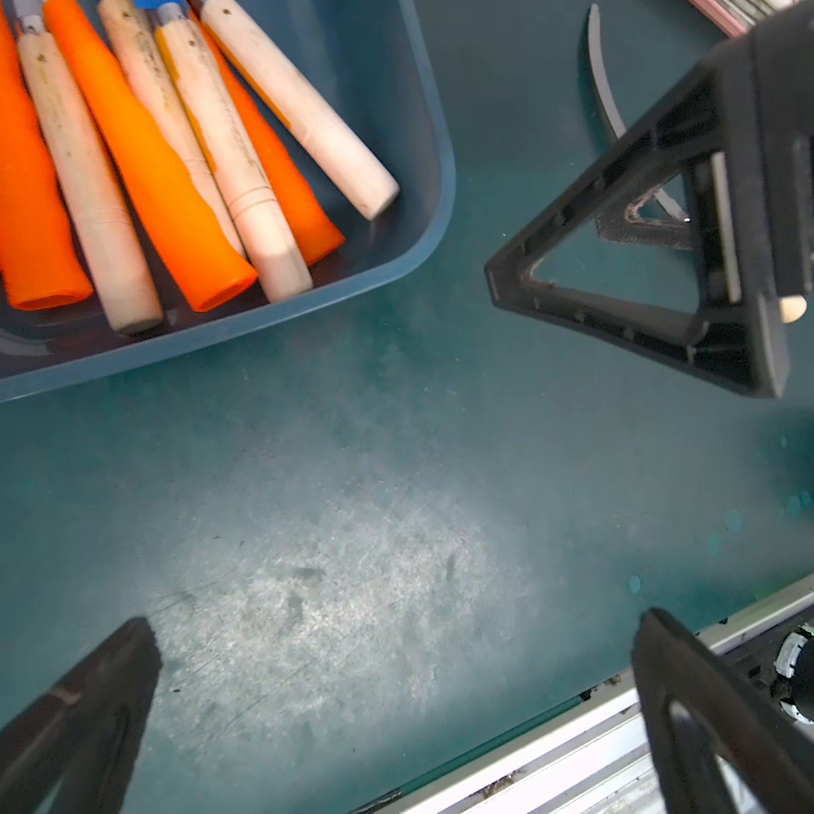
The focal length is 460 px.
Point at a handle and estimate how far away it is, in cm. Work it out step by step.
Pixel: (110, 247)
Edges: (62, 188), (111, 171)
Size in pixels = √((111 − 62)² + (188 − 171)²) = 52 px
Actual size ≈ 2.2 cm
Depth = focal length × actual size ÷ size in pixels = 460 × 2.2 ÷ 52 = 19.5 cm
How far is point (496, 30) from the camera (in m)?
0.31
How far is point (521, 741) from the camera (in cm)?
30.5
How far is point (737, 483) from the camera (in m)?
0.38
